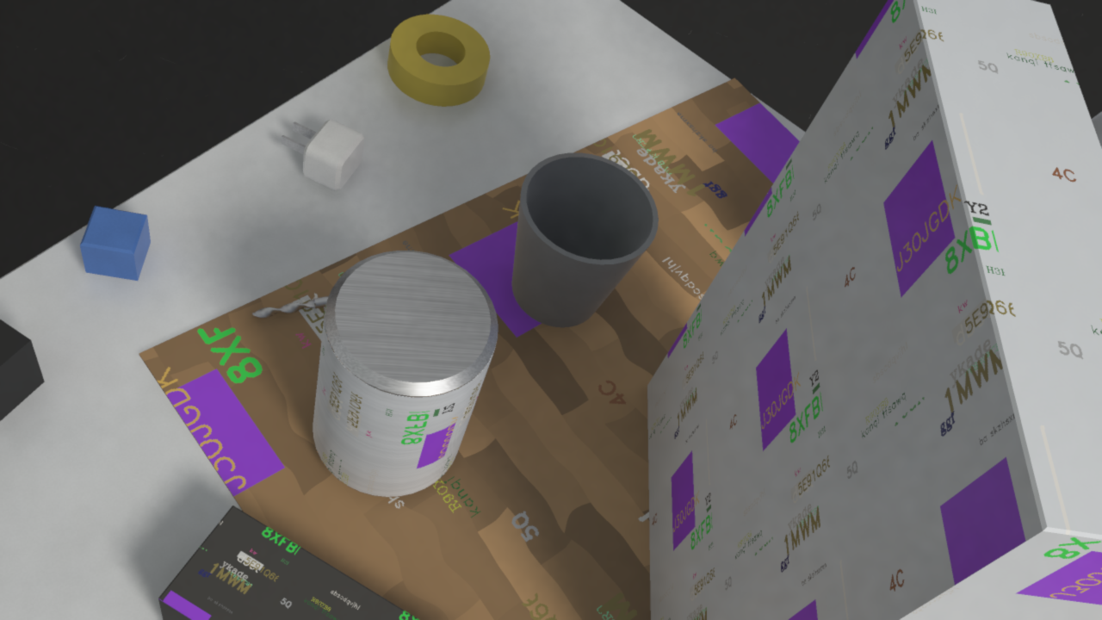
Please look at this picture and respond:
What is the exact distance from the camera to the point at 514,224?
2.049 ft

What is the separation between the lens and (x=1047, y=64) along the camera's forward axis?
33.9 centimetres

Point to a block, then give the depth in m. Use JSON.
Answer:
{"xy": [115, 243], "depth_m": 0.525}

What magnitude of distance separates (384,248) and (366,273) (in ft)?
0.485

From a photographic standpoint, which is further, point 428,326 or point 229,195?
point 229,195

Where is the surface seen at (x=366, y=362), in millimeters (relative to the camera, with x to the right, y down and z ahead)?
(-75, 21, 423)

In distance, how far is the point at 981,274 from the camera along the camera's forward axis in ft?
0.913

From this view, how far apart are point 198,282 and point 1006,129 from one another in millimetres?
406

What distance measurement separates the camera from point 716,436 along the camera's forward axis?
0.458 meters

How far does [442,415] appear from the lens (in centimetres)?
44.7

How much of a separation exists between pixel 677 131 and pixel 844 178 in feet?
1.112

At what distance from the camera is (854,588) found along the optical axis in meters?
0.316

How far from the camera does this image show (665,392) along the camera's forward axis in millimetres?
546

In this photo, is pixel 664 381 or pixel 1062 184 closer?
pixel 1062 184

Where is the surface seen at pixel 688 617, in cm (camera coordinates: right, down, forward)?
(6.0, 13.5, 45.5)

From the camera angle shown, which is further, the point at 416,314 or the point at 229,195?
the point at 229,195

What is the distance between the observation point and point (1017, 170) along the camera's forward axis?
305 millimetres

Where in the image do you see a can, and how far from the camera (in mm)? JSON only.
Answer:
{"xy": [400, 370], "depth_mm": 424}

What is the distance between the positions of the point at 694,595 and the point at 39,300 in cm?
35.4
